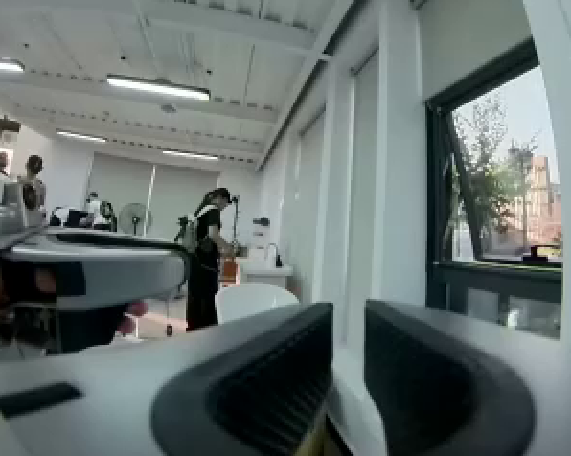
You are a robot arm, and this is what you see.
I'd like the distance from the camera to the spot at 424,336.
Close to 7.9 cm.
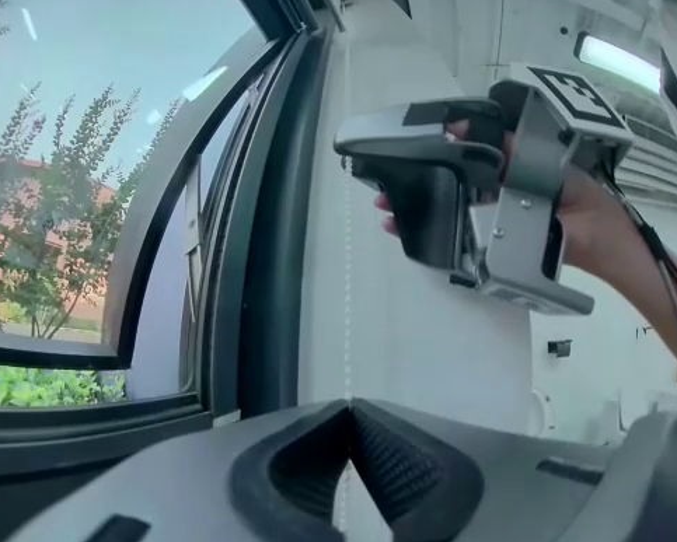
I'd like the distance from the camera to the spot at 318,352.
Close to 21.0 cm.
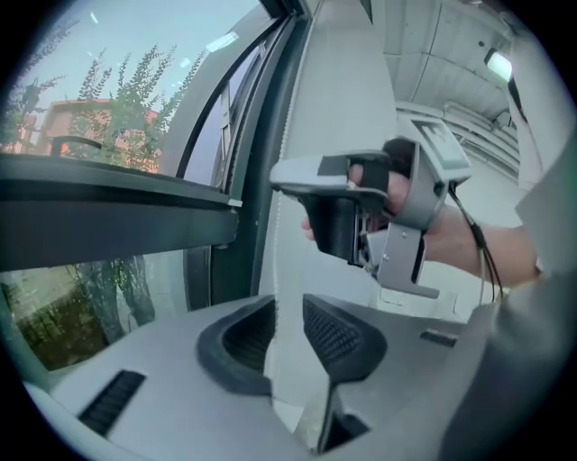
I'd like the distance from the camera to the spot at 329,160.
Close to 9.6 cm.
